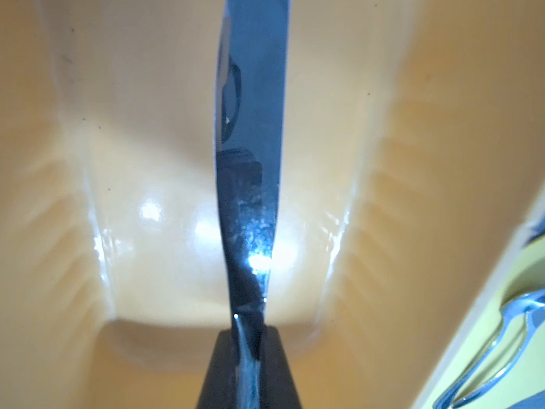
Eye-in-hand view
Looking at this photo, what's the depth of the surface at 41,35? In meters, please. Approximately 0.083 m.
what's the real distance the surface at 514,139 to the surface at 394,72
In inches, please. Approximately 2.1 in.
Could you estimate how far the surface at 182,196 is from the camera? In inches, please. Approximately 4.9 in.
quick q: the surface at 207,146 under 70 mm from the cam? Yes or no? No.
